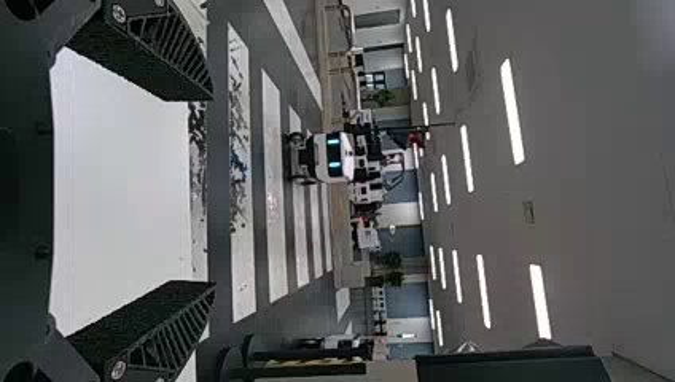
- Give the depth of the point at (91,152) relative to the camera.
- 0.42 metres
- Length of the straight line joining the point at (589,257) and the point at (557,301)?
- 0.82 metres
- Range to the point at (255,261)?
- 2.83 metres
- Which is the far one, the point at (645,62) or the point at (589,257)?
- the point at (589,257)
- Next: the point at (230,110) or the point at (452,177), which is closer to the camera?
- the point at (230,110)
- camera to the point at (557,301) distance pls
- 3.37 metres
